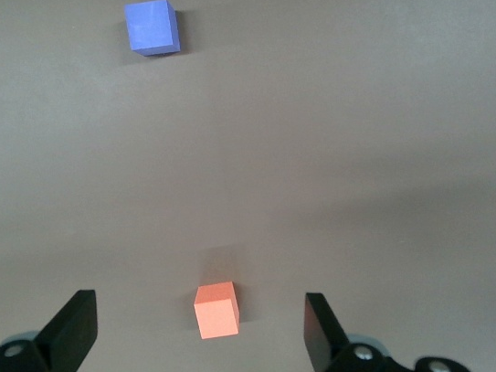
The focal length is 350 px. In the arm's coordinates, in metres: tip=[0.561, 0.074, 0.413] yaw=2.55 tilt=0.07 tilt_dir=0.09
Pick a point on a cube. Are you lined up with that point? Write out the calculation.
Cube: pixel (216, 302)
Going straight down, the gripper lands at: (231, 166)
Gap right in the picture ≈ -0.025 m
Gap up in the picture ≈ -0.210 m
Picture right, in the arm's axes = (cos(yaw), sin(yaw)) = (cos(2.55), sin(2.55)) = (-0.830, 0.558)
Picture up, in the arm's axes = (-sin(yaw), cos(yaw)) = (-0.558, -0.830)
Move = gap right · picture right + gap up · picture up = -0.025 · (-0.830, 0.558) + (-0.210) · (-0.558, -0.830) = (0.138, 0.160) m
Goal = tip + move = (0.561, 0.074) + (0.138, 0.160) = (0.699, 0.234) m
Length of the move = √(0.138² + 0.160²) = 0.211 m
Lined up (within 0.02 m)? 0.211 ≥ 0.02, so no
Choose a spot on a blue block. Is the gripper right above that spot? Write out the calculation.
Blue block: pixel (153, 27)
Going straight down, the gripper lands at: (231, 166)
Gap right in the picture ≈ -0.103 m
Gap up in the picture ≈ 0.202 m
Picture right, in the arm's axes = (cos(yaw), sin(yaw)) = (cos(2.55), sin(2.55)) = (-0.830, 0.558)
Picture up, in the arm's axes = (-sin(yaw), cos(yaw)) = (-0.558, -0.830)
Move = gap right · picture right + gap up · picture up = -0.103 · (-0.830, 0.558) + 0.202 · (-0.558, -0.830) = (-0.027, -0.225) m
Goal = tip + move = (0.561, 0.074) + (-0.027, -0.225) = (0.534, -0.151) m
Length of the move = √((-0.027)² + (-0.225)²) = 0.227 m
Lined up (within 0.02 m)? 0.227 ≥ 0.02, so no
